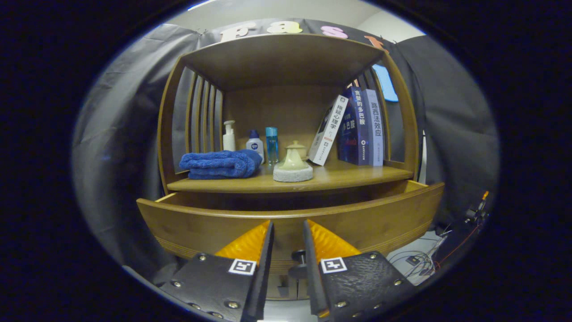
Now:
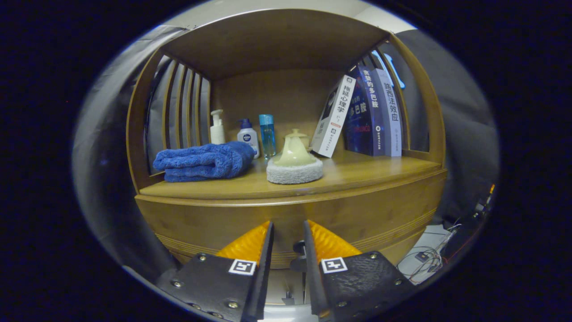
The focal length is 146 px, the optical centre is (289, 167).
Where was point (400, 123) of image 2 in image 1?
[382, 138]
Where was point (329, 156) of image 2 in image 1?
[321, 164]
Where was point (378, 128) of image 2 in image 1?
[363, 142]
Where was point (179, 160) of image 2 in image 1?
[205, 162]
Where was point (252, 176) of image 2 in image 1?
[260, 176]
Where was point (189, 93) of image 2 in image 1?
[206, 103]
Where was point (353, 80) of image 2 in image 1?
[345, 100]
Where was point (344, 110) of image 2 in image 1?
[336, 126]
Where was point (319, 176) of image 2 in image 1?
[309, 177]
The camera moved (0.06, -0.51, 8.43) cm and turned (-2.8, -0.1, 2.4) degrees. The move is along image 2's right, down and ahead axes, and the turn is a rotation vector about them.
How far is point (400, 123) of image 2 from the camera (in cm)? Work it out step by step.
Same point in image 1: (382, 138)
Lens distortion: too large to triangulate
Estimated depth ~ 25.4 cm
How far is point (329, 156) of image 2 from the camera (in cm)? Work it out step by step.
Same point in image 1: (321, 164)
Lens distortion: small
Without the rotation = (321, 164) rotated by (2.8, 0.1, -2.4) degrees = (321, 156)
Shift in x = 321 - 329 = -8 px, too small to triangulate
Estimated depth ~ 33.3 cm
